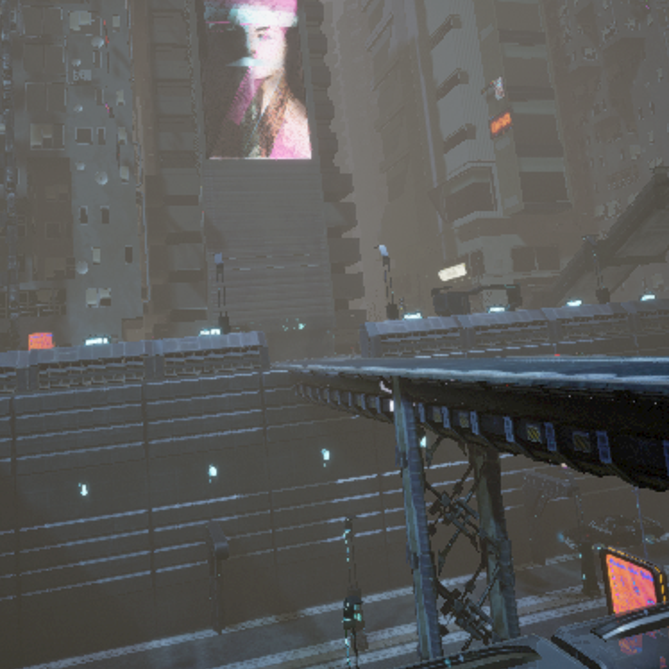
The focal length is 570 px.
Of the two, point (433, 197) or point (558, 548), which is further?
point (433, 197)

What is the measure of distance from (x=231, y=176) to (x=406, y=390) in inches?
1141

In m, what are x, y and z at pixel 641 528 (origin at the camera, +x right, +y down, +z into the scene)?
(15.19, 9.48, 31.58)

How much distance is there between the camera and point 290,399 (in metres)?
30.6

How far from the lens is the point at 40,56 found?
126 ft

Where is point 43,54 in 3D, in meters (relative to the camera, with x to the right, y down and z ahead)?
(-21.41, -20.61, 38.35)

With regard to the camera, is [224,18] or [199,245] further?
[224,18]

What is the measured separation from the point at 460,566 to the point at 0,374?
85.4 ft

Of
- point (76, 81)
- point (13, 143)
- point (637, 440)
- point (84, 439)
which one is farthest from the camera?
point (76, 81)

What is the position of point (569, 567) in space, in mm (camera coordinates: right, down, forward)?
(12462, 12322, 33797)

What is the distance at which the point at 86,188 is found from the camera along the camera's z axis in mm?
39117

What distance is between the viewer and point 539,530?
3425 centimetres

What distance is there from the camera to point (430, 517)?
108ft

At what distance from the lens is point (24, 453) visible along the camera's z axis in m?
26.3

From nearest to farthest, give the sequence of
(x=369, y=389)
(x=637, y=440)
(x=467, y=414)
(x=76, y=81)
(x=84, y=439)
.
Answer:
1. (x=637, y=440)
2. (x=467, y=414)
3. (x=369, y=389)
4. (x=84, y=439)
5. (x=76, y=81)

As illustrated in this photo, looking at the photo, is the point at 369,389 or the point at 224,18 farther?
the point at 224,18

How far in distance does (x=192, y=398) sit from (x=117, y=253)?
1640 cm

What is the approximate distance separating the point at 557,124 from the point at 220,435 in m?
48.2

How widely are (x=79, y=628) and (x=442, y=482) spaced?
19.6 m

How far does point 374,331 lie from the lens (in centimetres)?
3314

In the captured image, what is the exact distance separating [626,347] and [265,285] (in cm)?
2392

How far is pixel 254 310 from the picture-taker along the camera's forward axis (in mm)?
41355

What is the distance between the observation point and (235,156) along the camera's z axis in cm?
6046
